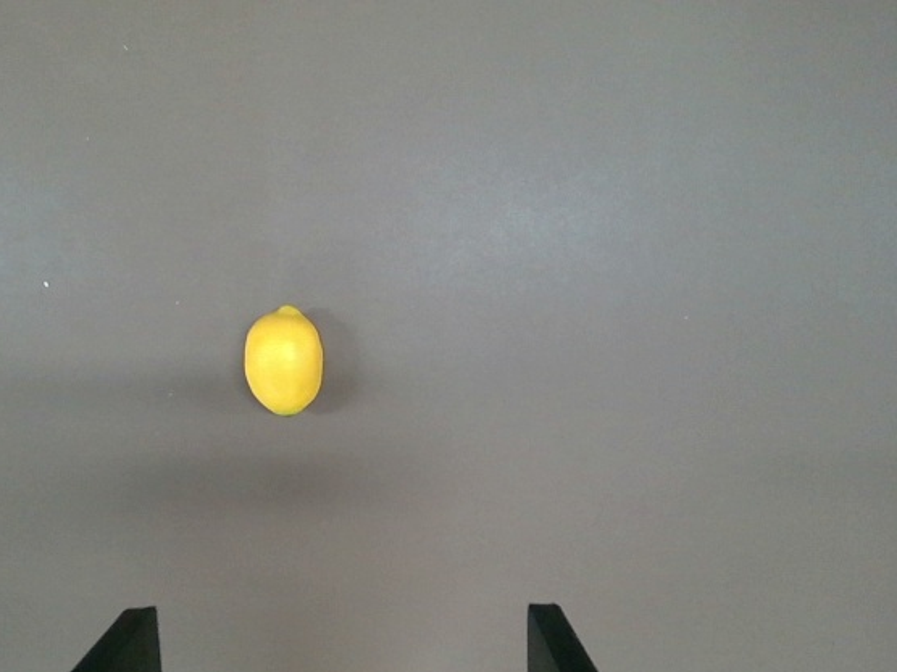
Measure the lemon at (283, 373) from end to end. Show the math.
Actual size ≈ 8.9 cm
Opposite edges: (283, 306), (283, 414)
Size in pixels = 414 − 306 = 108 px
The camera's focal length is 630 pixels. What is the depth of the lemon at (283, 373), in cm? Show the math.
Depth = focal length × actual size ÷ size in pixels = 630 × 8.9 ÷ 108 = 51.9 cm
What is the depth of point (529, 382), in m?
0.555
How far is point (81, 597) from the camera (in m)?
0.606
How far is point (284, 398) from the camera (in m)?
0.509
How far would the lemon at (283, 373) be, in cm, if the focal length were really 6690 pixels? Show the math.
Depth = focal length × actual size ÷ size in pixels = 6690 × 8.9 ÷ 108 = 551.3 cm
